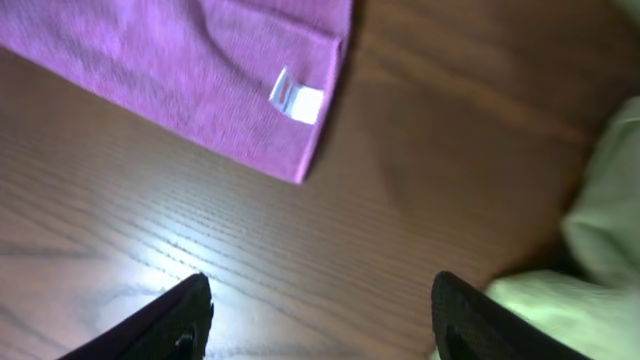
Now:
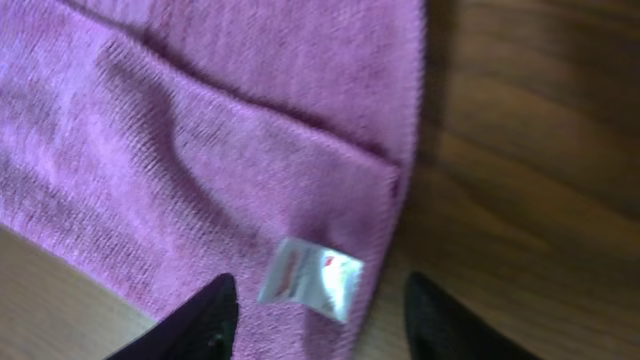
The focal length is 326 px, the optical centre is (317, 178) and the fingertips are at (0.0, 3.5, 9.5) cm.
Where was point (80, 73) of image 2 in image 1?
out of view
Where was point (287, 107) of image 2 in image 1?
[277, 11]
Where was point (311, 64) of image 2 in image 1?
out of view
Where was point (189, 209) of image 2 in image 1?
[221, 65]
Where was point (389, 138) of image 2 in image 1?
[335, 28]
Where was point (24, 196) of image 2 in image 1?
[97, 65]
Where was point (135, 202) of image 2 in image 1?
[184, 62]
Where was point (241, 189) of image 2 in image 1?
[252, 56]
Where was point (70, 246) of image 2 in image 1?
[136, 96]
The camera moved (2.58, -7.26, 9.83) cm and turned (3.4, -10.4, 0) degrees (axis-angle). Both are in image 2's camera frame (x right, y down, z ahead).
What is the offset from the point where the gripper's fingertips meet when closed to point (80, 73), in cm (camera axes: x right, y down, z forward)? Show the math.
Same point in image 1: out of view, so can't triangulate
Estimated depth ≈ 13.7 cm
Right of the camera ≈ -10.1 cm
Down from the camera ≈ -4.5 cm
Offset = (right, down, depth) − fingertips = (-10.1, -4.5, 13.7) − (0.0, 3.5, 9.5) = (-10.1, -8.0, 4.2) cm
Is that point where the fingertips would close? no
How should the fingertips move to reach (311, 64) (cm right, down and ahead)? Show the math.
Same point in image 1: out of view, so can't triangulate
Estimated depth ≈ 12.3 cm
Right of the camera = (x − centre x) × depth ÷ focal length = (311 − 317) × 12.3 ÷ 326 = -0.2 cm
Down from the camera = (y − centre y) × depth ÷ focal length = (64 − 178) × 12.3 ÷ 326 = -4.3 cm
Offset = (right, down, depth) − fingertips = (-0.2, -4.3, 12.3) − (0.0, 3.5, 9.5) = (-0.2, -7.8, 2.8) cm
Is that point where the fingertips would close? no
